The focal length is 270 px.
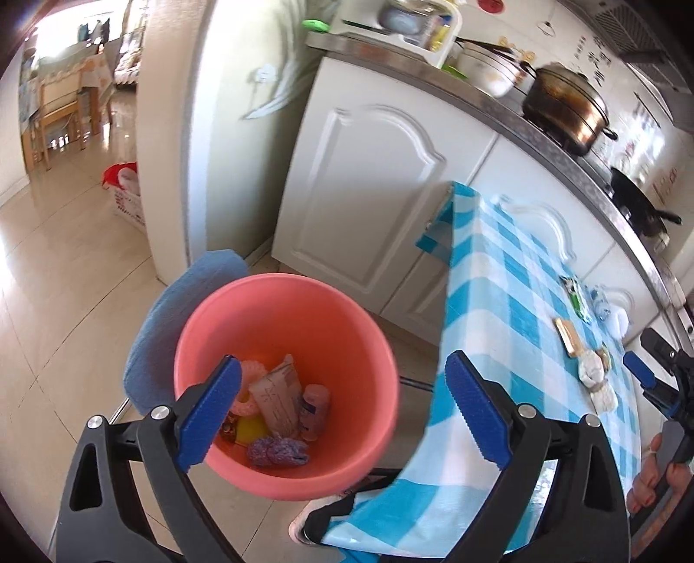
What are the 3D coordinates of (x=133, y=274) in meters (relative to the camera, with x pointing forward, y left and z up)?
(0.735, 0.749, 0.029)

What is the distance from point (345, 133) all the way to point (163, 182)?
412 millimetres

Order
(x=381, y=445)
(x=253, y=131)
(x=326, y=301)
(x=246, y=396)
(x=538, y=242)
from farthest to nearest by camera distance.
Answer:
(x=253, y=131), (x=538, y=242), (x=246, y=396), (x=326, y=301), (x=381, y=445)

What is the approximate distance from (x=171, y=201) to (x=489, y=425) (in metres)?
0.602

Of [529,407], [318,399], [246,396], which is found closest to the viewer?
[529,407]

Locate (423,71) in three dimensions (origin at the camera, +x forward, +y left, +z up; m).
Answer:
(0.367, -0.153, 0.399)

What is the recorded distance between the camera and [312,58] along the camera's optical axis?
0.480m

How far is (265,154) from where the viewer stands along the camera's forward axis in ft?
2.076

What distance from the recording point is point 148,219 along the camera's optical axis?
566mm

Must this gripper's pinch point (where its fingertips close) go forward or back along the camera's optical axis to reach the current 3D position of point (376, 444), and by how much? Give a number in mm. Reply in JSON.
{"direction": "forward", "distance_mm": 66}

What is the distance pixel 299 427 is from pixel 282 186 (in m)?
0.728

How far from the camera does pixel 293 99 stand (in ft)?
1.856

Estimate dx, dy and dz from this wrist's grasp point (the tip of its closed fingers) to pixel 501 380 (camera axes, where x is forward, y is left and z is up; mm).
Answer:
(51, -132, -46)

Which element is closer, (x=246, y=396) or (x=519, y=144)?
(x=246, y=396)

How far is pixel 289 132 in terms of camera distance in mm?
658

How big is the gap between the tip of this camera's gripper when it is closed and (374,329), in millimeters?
155

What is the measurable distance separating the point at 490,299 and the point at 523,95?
0.951 meters

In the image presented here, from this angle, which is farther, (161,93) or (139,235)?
(139,235)

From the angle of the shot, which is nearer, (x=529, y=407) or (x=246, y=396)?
(x=529, y=407)

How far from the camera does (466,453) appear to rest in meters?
0.134

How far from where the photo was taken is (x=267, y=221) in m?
0.875

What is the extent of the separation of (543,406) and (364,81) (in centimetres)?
61.2

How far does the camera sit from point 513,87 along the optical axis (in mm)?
623

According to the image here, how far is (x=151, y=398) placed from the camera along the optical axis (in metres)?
0.215

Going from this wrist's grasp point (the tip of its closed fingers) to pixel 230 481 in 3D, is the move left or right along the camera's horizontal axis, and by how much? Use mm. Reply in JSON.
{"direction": "left", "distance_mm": 82}

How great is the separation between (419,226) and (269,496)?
59.5 cm

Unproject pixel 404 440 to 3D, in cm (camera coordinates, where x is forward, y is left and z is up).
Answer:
(67.9, -18.4, -47.3)
